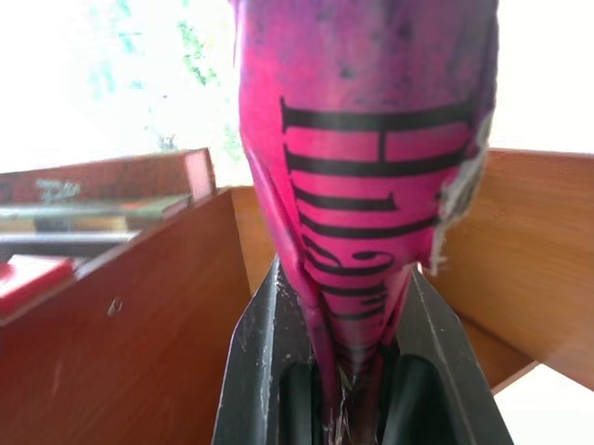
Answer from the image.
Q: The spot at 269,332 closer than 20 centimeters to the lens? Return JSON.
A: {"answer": true}
